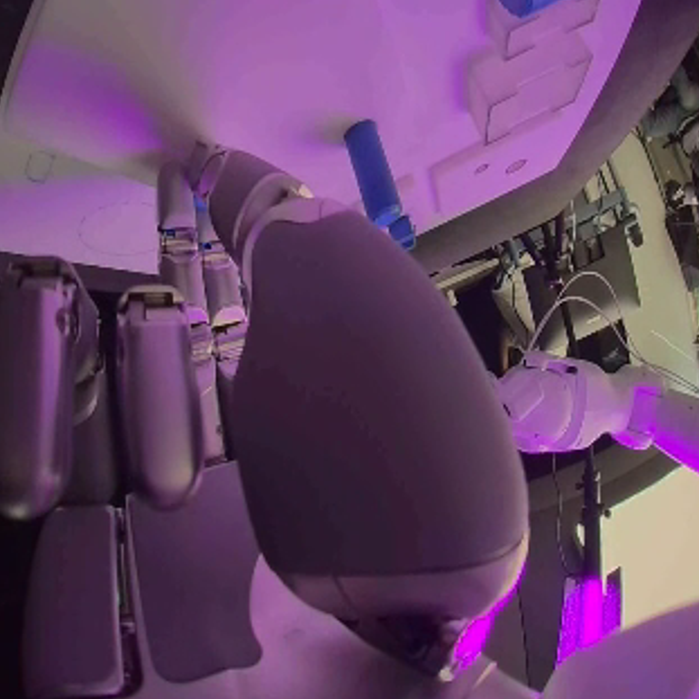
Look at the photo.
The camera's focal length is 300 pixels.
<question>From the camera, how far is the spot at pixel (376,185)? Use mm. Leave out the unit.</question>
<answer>120</answer>
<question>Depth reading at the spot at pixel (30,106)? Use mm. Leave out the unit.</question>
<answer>48</answer>
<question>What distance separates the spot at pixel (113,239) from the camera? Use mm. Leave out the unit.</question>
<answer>151</answer>
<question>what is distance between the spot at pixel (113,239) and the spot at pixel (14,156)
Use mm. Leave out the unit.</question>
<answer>93</answer>
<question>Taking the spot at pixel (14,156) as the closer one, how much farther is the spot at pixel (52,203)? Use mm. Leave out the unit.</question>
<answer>36</answer>
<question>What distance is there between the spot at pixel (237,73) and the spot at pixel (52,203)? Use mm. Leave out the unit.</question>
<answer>116</answer>
